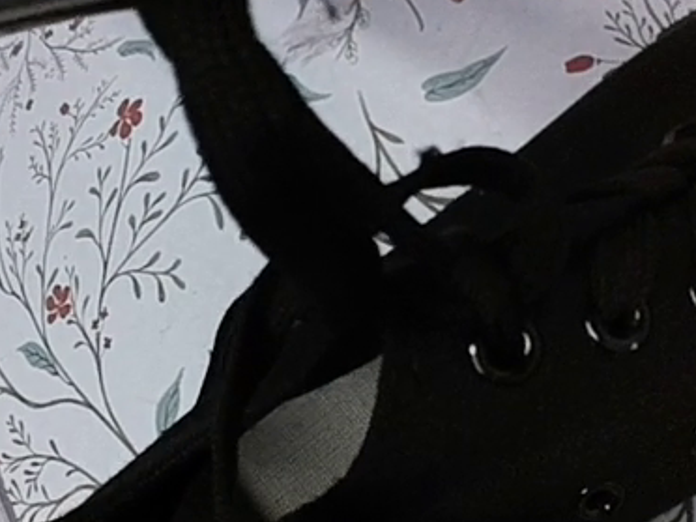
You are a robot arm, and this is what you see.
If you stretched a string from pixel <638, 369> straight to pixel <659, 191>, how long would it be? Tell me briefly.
1.0 inches

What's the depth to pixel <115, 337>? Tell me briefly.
Roughly 8.0 inches.

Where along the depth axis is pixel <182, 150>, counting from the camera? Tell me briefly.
It's 8.6 inches away.

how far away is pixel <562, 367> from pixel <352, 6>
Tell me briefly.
Just about 6.2 inches.

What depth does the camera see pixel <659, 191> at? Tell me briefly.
Around 3.3 inches.

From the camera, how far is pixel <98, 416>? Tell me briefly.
Depth: 7.7 inches.

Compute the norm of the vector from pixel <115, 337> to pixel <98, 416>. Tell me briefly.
Around 1.1 inches.

